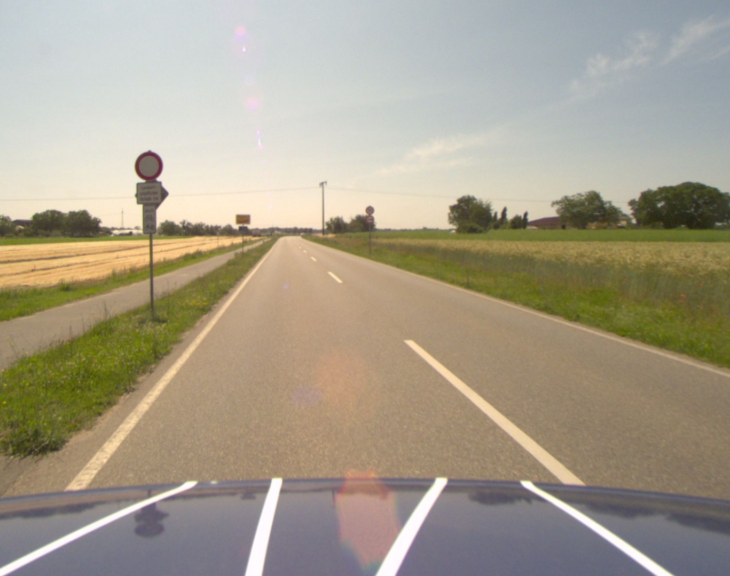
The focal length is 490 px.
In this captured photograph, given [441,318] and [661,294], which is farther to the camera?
[661,294]

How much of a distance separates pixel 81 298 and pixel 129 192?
6.79 meters

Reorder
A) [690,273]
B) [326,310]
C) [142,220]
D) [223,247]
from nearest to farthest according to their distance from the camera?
[142,220]
[326,310]
[690,273]
[223,247]

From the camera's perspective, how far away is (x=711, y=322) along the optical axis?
1013cm

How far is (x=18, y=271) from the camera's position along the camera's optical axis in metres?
31.4

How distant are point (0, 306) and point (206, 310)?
7.39 m

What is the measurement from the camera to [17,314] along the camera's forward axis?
1090cm

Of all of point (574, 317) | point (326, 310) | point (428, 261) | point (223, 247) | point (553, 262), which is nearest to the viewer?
point (574, 317)

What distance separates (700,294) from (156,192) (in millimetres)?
10547

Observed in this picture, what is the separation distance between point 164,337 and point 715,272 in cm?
1010

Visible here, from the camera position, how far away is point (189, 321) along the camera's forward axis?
343 inches

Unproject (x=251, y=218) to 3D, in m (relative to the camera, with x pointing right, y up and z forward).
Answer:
(-7.72, 4.60, 31.31)

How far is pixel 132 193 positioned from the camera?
8975mm

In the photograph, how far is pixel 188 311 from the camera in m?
9.36

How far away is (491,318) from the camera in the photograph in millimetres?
10144

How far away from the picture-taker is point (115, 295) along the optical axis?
1572 centimetres

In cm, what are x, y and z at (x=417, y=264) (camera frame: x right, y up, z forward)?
(226, 120, 2398)

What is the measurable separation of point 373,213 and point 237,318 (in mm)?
24841

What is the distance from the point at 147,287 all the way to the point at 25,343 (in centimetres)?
1018

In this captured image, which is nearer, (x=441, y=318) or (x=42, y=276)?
(x=441, y=318)

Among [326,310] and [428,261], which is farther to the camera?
[428,261]

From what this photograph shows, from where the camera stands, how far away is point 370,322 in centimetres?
909

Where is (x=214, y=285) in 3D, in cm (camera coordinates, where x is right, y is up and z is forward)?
(-485, 8, 1486)
